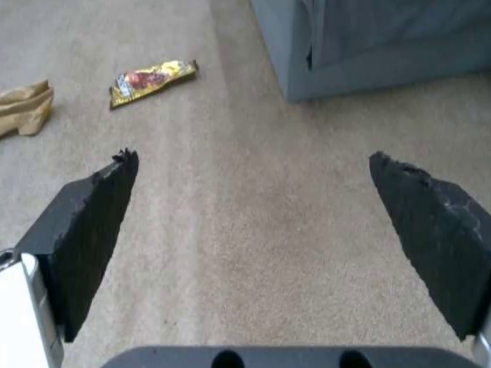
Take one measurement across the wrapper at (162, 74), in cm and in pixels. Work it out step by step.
Real size ≈ 20.1 cm
Endpoints: (109, 94), (195, 62)
Size in pixels = √((195 − 109)² + (94 − 62)²) = 92 px
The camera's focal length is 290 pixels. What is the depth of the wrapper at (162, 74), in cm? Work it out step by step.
Distance = focal length × real size / size in pixels = 290 × 20.1 / 92 = 63.4 cm
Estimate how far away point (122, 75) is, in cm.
68.9
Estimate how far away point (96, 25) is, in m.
0.826
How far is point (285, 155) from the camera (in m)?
0.520
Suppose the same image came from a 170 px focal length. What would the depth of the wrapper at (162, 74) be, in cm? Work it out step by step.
Distance = focal length × real size / size in pixels = 170 × 20.1 / 92 = 37.1 cm
